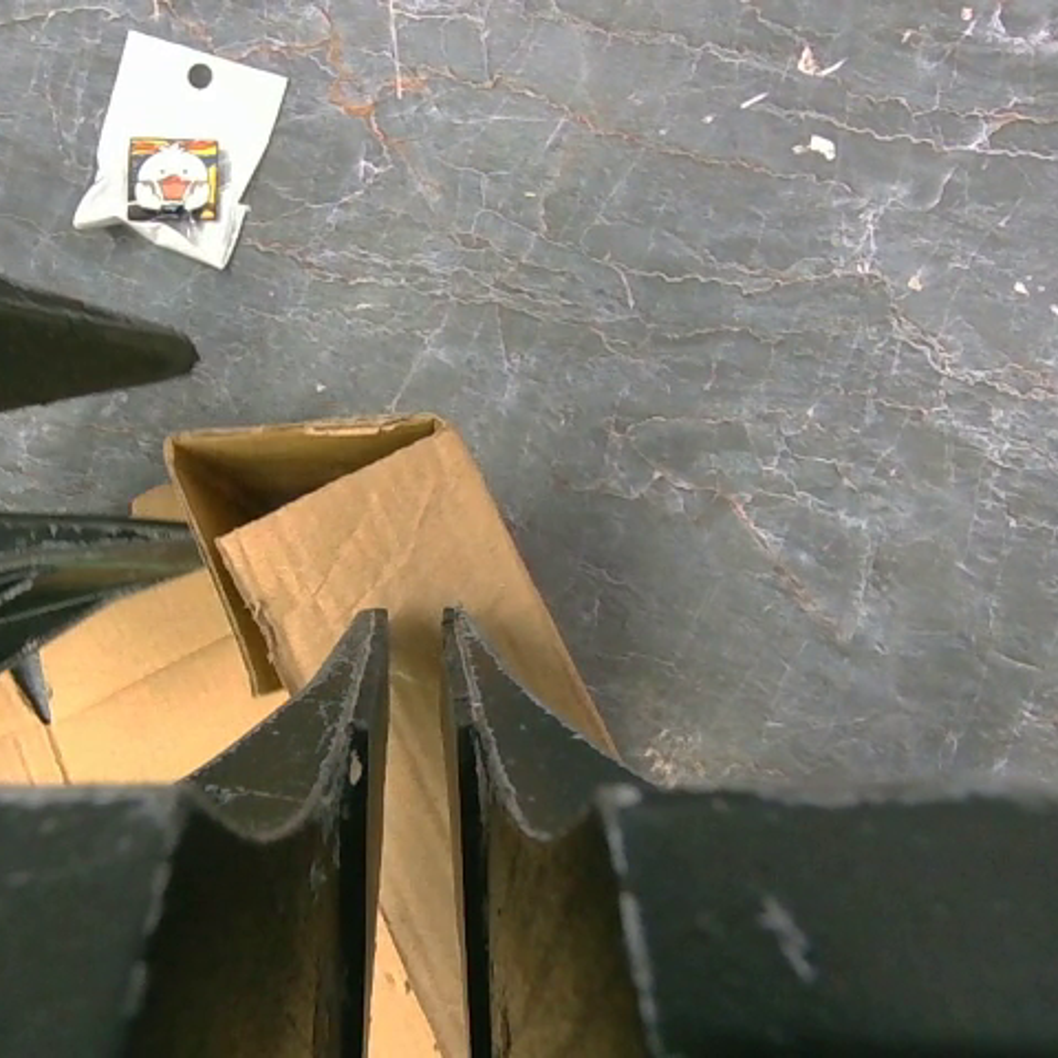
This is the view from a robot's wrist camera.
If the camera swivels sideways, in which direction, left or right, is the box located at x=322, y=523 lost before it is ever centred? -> right
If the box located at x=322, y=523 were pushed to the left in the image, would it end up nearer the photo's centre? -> no
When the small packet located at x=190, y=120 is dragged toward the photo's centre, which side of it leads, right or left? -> right
